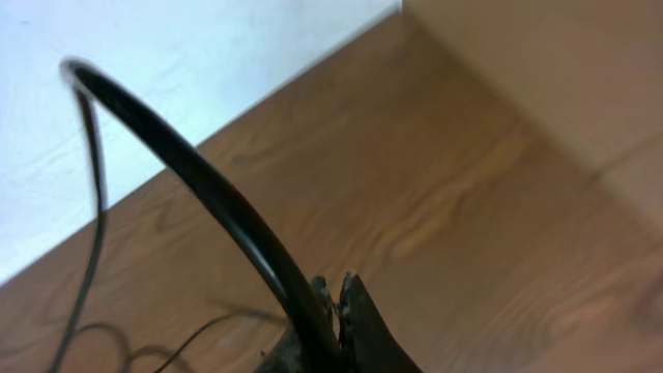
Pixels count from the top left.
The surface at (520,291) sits 41cm from the camera.
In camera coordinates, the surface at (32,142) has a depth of 43cm.
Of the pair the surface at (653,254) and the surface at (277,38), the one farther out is the surface at (277,38).
